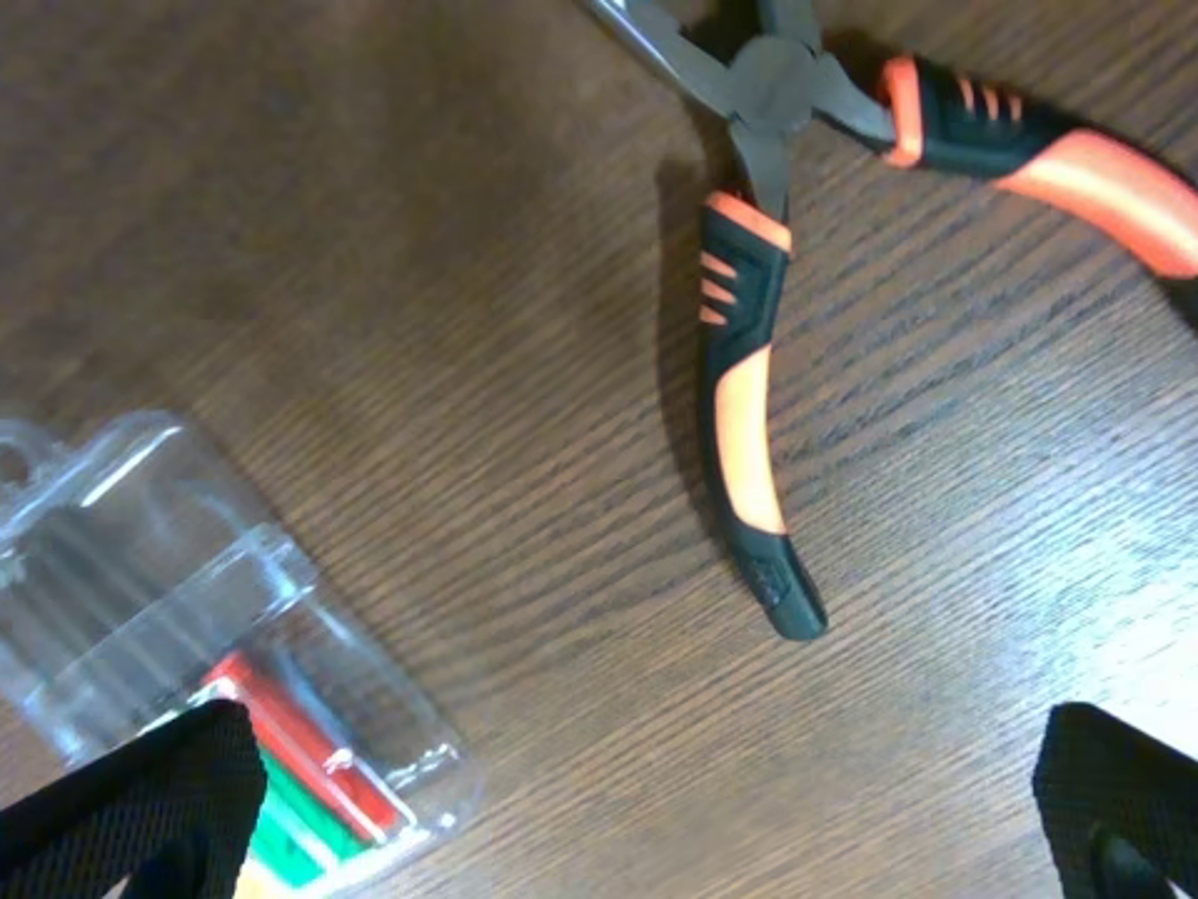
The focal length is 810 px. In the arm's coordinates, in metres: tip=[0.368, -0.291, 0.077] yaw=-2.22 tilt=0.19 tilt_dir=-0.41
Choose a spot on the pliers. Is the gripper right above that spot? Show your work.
Pliers: pixel (959, 126)
Spot straight below the gripper: (663, 512)
Offset right in the picture ≈ 0.050 m
Offset up in the picture ≈ 0.077 m
Picture right, in the arm's axes = (cos(yaw), sin(yaw)) = (cos(-2.22), sin(-2.22)) = (-0.605, -0.797)
Picture up, in the arm's axes = (-sin(yaw), cos(yaw)) = (0.797, -0.605)
Move = offset right · picture right + offset up · picture up = 0.050 · (-0.605, -0.797) + 0.077 · (0.797, -0.605) = (0.031, -0.086) m
New position = tip + move = (0.368, -0.291) + (0.031, -0.086) = (0.399, -0.377) m
Length of the move = √(0.031² + (-0.086)²) = 0.091 m
Lined up (within 0.02 m)? 0.091 ≥ 0.02, so no
